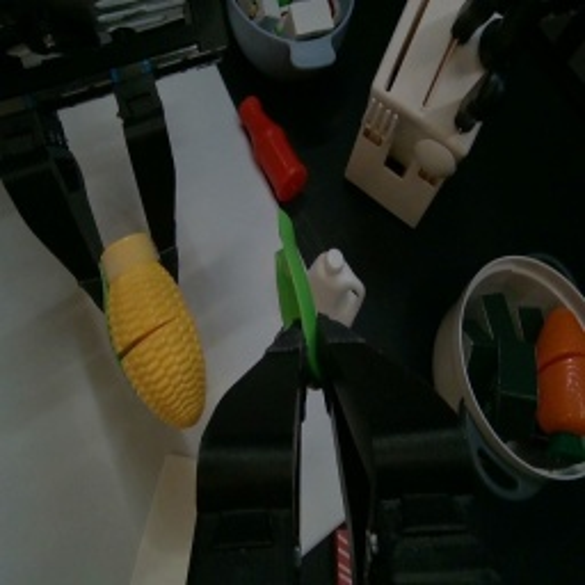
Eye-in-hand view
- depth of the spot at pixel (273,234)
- 30.9 centimeters
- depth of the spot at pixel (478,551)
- 6.4 centimeters
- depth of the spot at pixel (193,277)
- 28.7 centimeters
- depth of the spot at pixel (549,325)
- 26.6 centimeters
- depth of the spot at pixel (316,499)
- 24.5 centimeters
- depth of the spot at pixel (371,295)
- 29.9 centimeters
